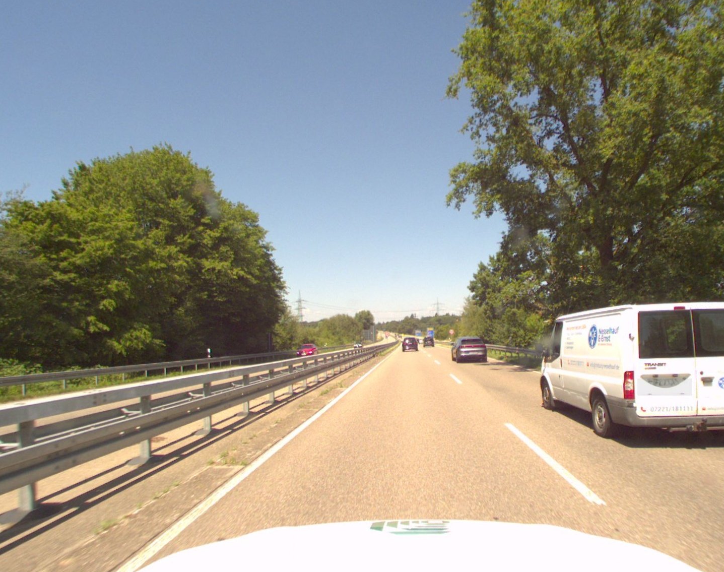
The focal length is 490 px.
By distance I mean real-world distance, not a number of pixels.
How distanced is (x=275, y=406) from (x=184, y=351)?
85.6 feet

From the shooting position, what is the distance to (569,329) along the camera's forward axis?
28.2 feet

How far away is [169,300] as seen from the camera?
35.8 meters

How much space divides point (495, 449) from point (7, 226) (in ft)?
90.3

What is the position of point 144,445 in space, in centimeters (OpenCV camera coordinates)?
(-285, 211, 659)

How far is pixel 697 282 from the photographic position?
54.8 feet

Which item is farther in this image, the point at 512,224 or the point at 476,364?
the point at 476,364

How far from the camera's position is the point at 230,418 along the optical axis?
32.7ft

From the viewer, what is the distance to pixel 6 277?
22.5 meters

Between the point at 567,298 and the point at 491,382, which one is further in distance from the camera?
the point at 567,298

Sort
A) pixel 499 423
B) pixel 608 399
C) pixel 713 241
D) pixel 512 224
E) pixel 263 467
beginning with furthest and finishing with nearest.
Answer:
pixel 512 224
pixel 713 241
pixel 499 423
pixel 608 399
pixel 263 467

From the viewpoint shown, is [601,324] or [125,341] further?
[125,341]

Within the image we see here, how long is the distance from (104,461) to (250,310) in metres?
44.4

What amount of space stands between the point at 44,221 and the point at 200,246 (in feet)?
35.8

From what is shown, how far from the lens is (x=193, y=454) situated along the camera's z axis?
21.9 ft

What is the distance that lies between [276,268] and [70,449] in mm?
43589

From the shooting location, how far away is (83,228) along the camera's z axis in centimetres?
2907

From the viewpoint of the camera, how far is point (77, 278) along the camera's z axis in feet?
89.4

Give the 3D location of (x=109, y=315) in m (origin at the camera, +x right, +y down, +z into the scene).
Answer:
(-13.37, 1.71, 27.53)

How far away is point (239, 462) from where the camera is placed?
6.00 metres

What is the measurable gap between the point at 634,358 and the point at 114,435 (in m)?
6.24

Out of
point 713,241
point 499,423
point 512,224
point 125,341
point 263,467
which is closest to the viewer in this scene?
point 263,467

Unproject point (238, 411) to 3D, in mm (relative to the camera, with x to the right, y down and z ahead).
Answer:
(-2659, 2766, 10828)
